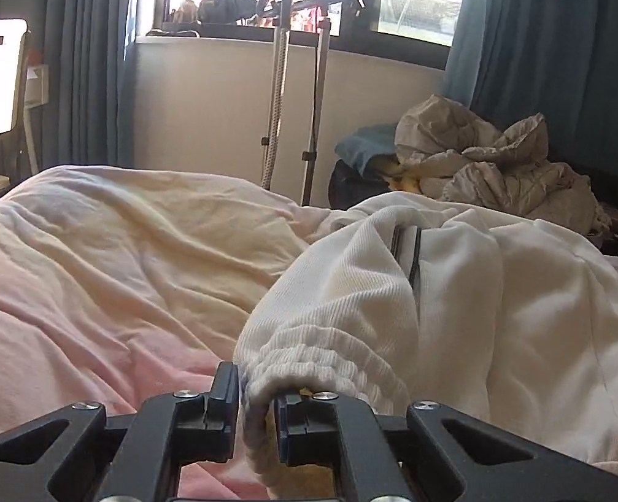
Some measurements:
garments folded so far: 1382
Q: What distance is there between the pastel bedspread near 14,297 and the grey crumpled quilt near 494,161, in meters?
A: 1.23
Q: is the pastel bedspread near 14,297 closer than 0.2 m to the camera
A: no
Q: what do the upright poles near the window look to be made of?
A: Metal, by the look of it
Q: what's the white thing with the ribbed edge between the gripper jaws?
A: A piece of clothing
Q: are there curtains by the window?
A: Yes, there are.
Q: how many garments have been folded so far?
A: 1382 garments have been folded so far.
